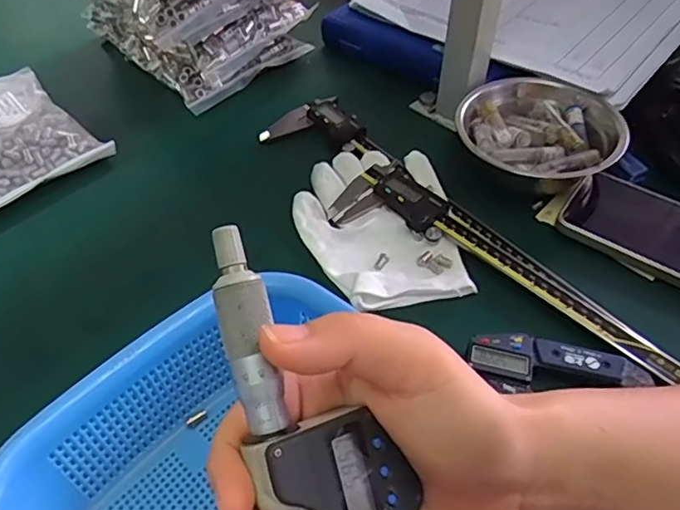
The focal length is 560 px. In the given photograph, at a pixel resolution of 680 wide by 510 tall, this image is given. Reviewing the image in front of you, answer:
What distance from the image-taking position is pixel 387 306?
1.286ft

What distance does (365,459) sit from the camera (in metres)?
0.18

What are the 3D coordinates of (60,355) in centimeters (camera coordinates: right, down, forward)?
(-20.0, 7.2, 39.0)

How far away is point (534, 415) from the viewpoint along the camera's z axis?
191mm

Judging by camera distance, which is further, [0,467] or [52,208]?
[52,208]

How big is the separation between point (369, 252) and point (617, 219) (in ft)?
0.62

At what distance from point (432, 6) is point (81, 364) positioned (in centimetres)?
47.5

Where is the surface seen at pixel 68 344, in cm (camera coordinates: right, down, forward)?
(-19.6, 6.4, 39.4)

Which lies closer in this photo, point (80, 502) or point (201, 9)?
point (80, 502)

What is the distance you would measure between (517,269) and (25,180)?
0.41m

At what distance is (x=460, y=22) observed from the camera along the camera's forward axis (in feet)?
1.51

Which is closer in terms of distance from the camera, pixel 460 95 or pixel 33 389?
pixel 33 389

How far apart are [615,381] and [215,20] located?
446mm

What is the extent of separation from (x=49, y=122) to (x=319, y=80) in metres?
0.27

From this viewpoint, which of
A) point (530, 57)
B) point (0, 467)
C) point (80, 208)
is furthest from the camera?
point (530, 57)

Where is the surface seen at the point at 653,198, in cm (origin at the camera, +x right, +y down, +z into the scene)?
(24.5, -4.4, 44.5)

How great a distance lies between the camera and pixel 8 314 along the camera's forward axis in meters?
0.41

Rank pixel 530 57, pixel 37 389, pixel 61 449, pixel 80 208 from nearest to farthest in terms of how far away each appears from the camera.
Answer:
pixel 61 449 → pixel 37 389 → pixel 80 208 → pixel 530 57

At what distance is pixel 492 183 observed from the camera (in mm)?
461

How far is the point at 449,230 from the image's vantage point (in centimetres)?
42.5

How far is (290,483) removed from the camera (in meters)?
0.17

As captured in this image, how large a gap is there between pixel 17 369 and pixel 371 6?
1.585 ft

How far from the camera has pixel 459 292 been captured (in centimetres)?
39.4
